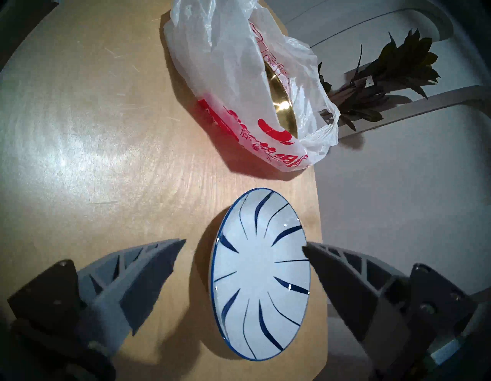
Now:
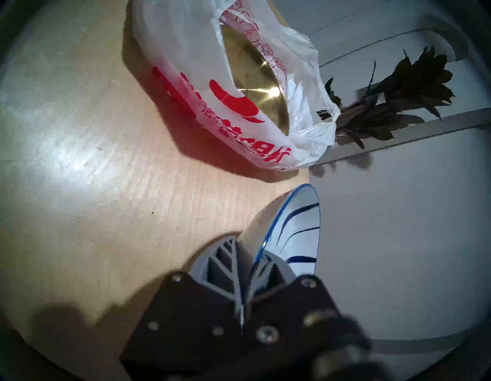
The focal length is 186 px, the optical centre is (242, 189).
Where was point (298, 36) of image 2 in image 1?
[300, 44]
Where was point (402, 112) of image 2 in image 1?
[389, 93]
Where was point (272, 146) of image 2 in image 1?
[296, 157]
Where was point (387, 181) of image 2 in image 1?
[379, 160]
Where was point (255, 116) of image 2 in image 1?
[289, 140]
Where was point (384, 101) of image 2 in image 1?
[372, 83]
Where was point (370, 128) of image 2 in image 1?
[359, 110]
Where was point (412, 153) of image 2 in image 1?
[400, 132]
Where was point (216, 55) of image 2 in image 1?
[264, 101]
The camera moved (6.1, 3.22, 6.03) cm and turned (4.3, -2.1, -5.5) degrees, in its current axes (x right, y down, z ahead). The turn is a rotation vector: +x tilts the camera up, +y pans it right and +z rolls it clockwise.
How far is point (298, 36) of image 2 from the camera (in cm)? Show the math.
In image 1: (300, 44)
Lens distortion: too large to triangulate
Depth ~ 35.2 cm
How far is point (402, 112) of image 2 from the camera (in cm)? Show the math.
In image 1: (389, 93)
Lens distortion: too large to triangulate
Depth ~ 112.9 cm
